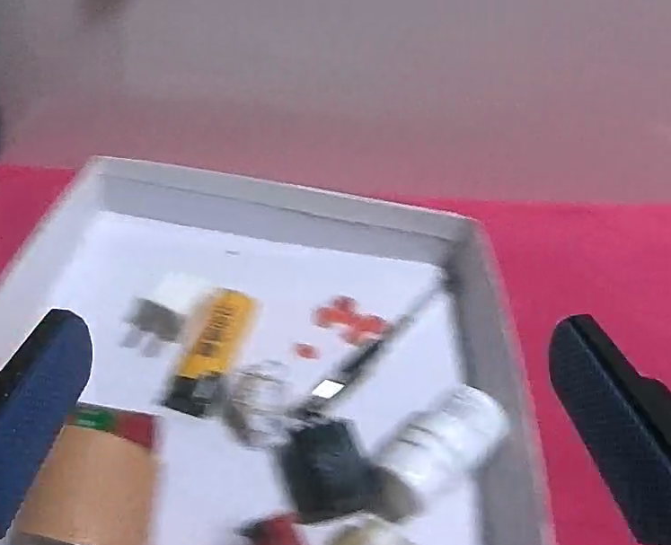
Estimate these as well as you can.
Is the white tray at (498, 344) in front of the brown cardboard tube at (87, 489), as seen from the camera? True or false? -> False.
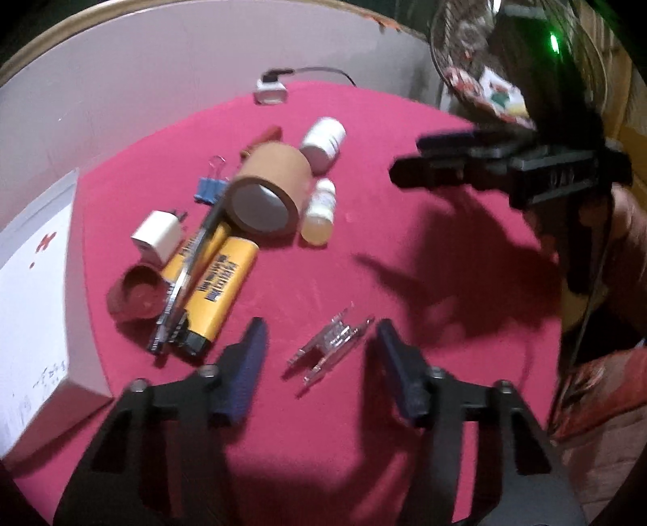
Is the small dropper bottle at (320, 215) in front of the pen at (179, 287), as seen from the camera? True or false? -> False.
